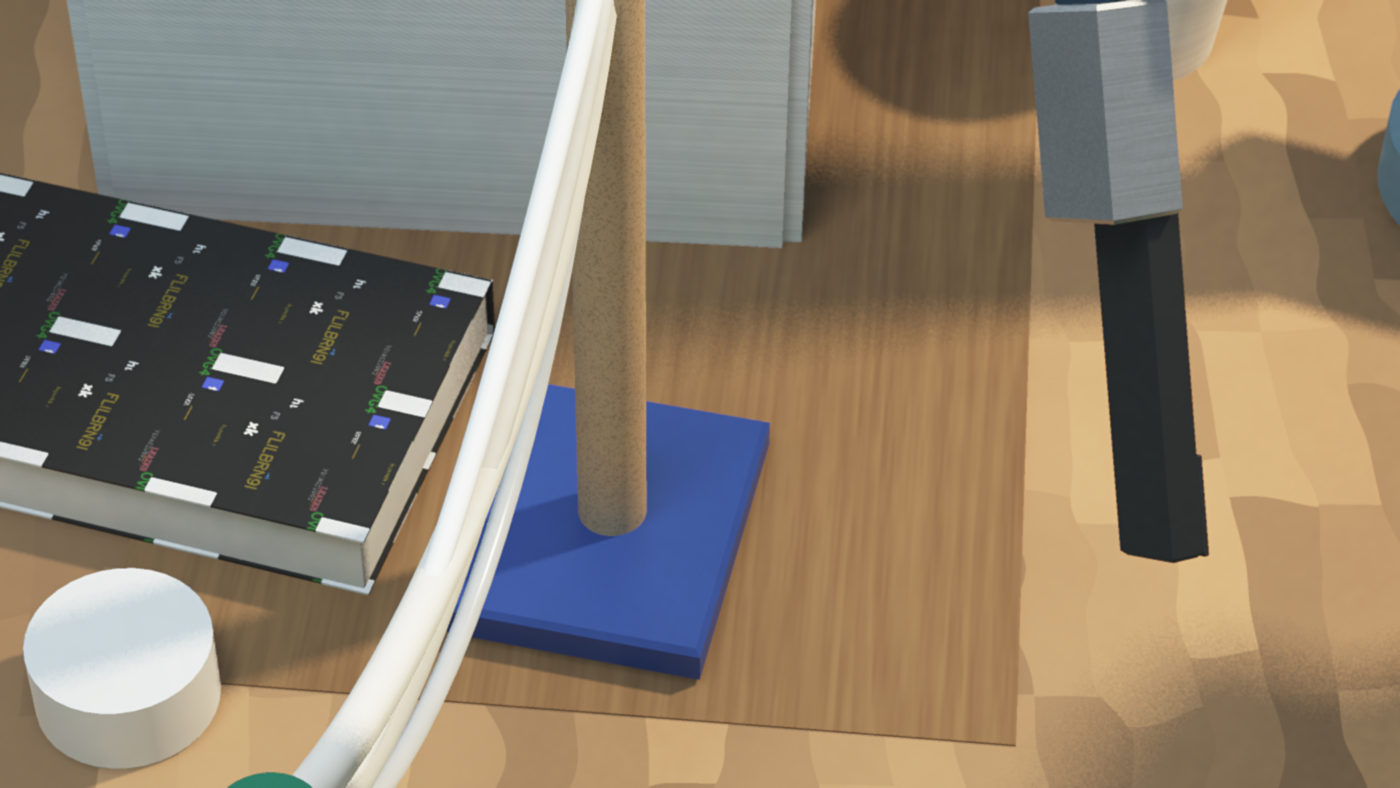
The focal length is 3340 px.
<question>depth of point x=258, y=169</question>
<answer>120.6 cm</answer>
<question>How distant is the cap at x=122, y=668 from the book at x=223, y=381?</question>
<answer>12.7 cm</answer>
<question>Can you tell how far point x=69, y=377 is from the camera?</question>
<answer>113.2 cm</answer>
